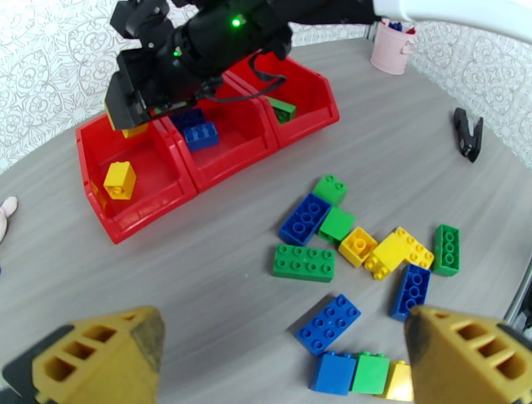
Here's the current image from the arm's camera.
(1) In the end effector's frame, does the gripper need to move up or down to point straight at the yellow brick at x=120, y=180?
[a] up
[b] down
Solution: [b] down
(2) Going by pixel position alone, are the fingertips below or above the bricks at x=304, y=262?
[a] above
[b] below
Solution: [b] below
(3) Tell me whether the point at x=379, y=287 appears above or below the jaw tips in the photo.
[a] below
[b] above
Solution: [b] above
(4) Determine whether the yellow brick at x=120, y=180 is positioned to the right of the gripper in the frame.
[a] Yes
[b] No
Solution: [b] No
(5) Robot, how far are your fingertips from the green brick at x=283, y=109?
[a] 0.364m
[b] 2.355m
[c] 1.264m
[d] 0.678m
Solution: [a] 0.364m
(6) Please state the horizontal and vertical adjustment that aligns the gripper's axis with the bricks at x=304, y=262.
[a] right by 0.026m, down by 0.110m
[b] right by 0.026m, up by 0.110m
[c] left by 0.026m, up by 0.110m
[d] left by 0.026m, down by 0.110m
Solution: [a] right by 0.026m, down by 0.110m
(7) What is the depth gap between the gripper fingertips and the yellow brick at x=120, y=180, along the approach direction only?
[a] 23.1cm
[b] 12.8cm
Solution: [a] 23.1cm
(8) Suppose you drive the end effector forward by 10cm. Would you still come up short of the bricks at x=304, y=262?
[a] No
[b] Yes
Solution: [b] Yes
